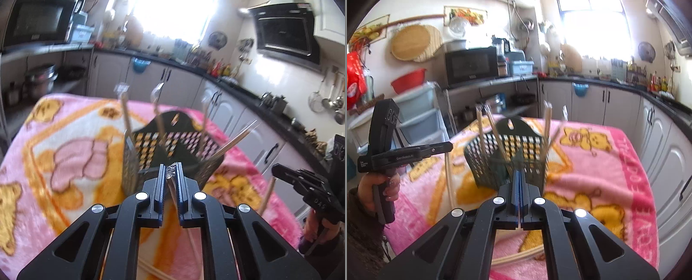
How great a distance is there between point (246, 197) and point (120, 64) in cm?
151.3

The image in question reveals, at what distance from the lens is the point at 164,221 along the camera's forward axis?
0.747 feet

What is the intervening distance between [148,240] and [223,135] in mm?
532

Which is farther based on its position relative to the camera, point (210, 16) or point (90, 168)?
point (210, 16)

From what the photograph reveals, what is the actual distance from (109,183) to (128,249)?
24.1 centimetres

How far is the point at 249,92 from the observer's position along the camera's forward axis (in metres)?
1.115

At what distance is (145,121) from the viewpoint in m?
0.502

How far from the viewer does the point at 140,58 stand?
4.096 feet

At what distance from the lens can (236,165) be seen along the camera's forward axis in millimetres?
430

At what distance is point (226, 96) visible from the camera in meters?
1.068

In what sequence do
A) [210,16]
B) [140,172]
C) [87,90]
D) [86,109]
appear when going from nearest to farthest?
[140,172] → [86,109] → [87,90] → [210,16]

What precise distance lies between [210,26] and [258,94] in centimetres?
124.4

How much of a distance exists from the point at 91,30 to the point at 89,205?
150.9 centimetres

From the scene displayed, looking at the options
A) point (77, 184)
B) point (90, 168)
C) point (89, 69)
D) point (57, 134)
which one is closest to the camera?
point (77, 184)

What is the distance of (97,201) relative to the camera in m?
0.213

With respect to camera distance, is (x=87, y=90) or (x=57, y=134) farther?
(x=87, y=90)

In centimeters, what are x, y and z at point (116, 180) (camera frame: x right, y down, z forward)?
(-11.5, 8.2, 26.7)

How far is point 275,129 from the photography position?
0.580m

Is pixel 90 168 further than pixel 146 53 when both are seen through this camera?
No

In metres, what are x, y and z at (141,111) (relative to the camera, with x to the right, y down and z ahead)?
(-0.124, -0.114, 0.555)

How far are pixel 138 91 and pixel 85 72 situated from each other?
63.7 cm

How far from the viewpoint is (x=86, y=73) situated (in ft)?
3.889

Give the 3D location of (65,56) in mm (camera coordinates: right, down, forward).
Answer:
(-1160, -897, 1008)
